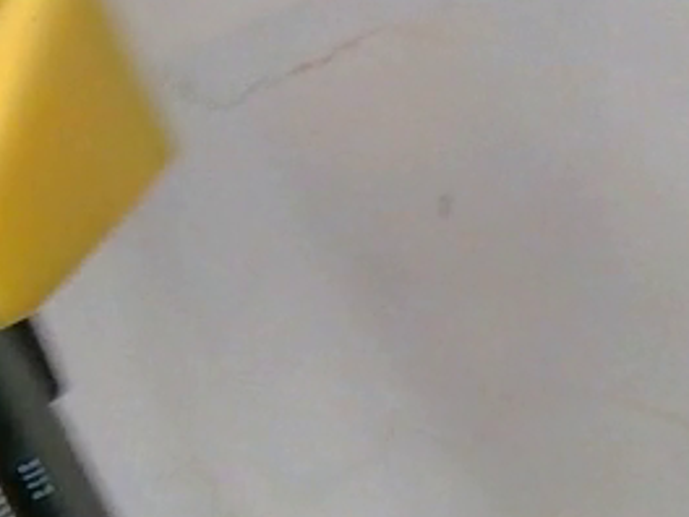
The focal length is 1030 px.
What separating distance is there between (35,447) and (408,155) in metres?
0.30

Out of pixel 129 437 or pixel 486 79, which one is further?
pixel 486 79

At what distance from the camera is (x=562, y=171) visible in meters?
0.37

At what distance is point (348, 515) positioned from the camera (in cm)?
29.1

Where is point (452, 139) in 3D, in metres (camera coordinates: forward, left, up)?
(0.396, -0.041, 0.046)

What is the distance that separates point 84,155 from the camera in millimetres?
106

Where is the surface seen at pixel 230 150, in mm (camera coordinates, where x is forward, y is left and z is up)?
(428, 48, 45)

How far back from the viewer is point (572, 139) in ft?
1.24

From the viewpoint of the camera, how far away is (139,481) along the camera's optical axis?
1.043ft

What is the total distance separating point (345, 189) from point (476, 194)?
51 millimetres

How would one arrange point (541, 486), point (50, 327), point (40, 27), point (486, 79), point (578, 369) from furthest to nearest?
point (486, 79)
point (50, 327)
point (578, 369)
point (541, 486)
point (40, 27)

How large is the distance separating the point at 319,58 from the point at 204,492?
0.732 feet

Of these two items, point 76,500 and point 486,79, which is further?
point 486,79

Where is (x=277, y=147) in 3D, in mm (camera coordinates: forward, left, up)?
(421, 28, 46)

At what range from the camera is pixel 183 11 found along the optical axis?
52.4 cm

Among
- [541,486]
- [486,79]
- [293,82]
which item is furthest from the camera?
[293,82]

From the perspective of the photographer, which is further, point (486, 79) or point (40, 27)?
point (486, 79)

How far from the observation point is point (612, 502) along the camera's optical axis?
0.27 meters

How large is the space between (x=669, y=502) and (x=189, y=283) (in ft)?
0.61

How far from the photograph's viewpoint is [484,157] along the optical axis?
0.38 metres

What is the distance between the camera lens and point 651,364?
30.2 cm

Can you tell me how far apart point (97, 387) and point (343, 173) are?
12.4cm

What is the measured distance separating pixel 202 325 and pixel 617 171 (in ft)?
0.51
